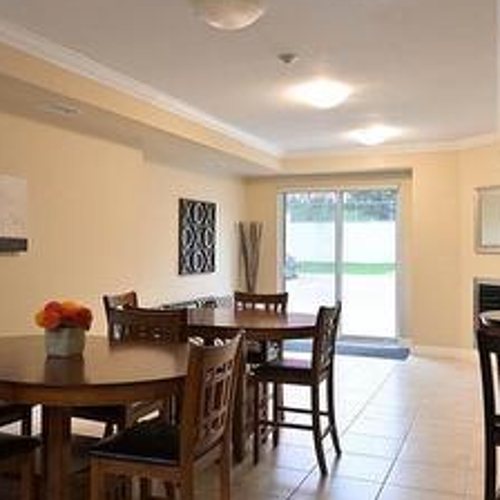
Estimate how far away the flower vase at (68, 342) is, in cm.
248.8
